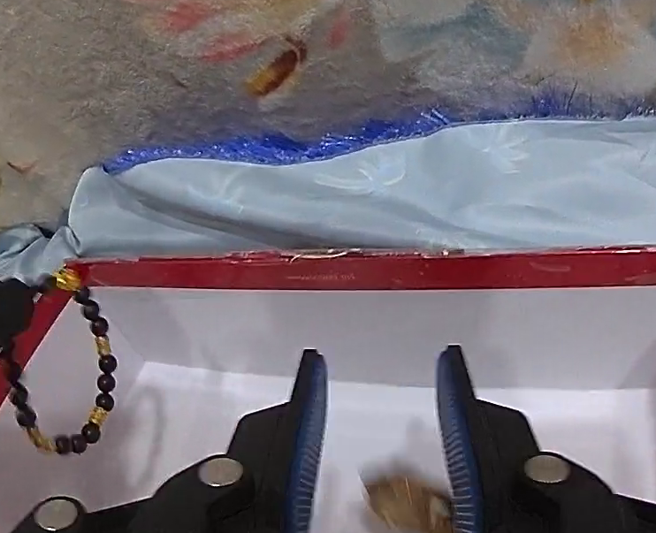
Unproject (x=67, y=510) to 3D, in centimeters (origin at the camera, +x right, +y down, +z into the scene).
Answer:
(-3.8, 3.5, 6.7)

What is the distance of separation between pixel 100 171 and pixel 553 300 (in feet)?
1.05

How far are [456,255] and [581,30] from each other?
0.16 meters

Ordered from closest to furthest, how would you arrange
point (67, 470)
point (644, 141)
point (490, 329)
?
point (490, 329) → point (644, 141) → point (67, 470)

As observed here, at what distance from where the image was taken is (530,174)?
10.47 inches

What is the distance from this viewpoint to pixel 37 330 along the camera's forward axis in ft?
0.89

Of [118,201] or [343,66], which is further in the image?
[118,201]

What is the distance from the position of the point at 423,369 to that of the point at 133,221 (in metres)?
0.23

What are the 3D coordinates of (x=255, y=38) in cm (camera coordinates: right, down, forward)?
(-4.4, -13.3, 30.2)

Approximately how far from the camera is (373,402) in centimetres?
26.6

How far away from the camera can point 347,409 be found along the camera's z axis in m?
0.27

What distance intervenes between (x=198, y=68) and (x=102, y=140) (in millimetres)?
119

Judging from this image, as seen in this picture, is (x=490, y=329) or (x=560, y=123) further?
(x=560, y=123)

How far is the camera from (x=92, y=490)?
0.28 meters

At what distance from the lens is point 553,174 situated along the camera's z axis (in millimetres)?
261

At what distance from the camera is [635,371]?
21.1 cm

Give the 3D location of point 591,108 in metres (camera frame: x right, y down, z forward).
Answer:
(0.158, -0.094, 0.293)

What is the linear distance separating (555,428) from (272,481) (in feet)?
0.61

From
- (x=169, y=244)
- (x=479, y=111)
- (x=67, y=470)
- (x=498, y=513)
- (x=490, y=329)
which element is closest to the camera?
(x=498, y=513)

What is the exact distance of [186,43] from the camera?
311 mm

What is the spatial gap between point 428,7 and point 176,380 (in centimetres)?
26.0

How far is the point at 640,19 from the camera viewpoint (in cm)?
23.7
